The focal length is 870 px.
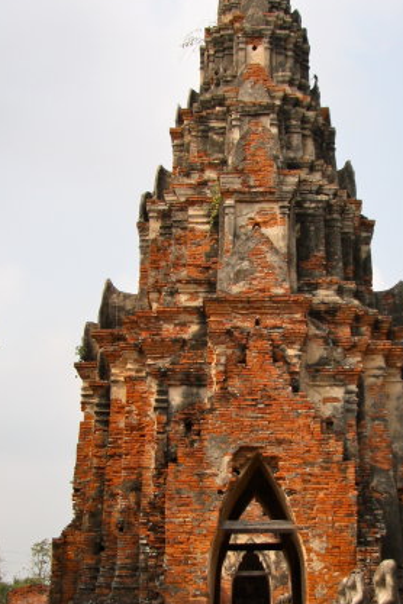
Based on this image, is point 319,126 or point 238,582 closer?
point 319,126

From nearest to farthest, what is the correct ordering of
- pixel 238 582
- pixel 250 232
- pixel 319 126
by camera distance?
1. pixel 250 232
2. pixel 319 126
3. pixel 238 582

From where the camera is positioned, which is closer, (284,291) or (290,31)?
(284,291)

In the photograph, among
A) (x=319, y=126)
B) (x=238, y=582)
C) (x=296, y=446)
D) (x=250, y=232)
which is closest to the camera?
(x=296, y=446)

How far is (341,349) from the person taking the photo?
16.2 m

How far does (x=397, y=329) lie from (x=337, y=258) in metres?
2.01

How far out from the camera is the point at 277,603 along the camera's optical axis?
1081 inches

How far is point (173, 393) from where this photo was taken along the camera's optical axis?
15.7 metres

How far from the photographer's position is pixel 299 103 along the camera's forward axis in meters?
20.8

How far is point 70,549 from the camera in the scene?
17.3m

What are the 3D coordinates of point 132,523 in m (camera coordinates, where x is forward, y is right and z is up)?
(15.86, -1.27, -4.11)

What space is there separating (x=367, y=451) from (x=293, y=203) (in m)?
5.56

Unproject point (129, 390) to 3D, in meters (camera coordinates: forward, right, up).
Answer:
(17.17, -1.41, -1.76)

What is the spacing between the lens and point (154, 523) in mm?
14130

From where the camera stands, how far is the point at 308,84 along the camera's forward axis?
75.1 feet

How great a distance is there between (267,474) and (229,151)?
711 centimetres

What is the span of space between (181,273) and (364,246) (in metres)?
4.80

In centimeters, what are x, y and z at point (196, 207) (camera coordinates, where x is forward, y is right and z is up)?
(1882, -9, 198)

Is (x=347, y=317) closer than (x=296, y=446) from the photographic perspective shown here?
No

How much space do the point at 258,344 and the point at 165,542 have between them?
3716 mm

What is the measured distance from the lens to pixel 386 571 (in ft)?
30.6

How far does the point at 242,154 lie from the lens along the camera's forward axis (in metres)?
17.8

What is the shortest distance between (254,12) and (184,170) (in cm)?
520
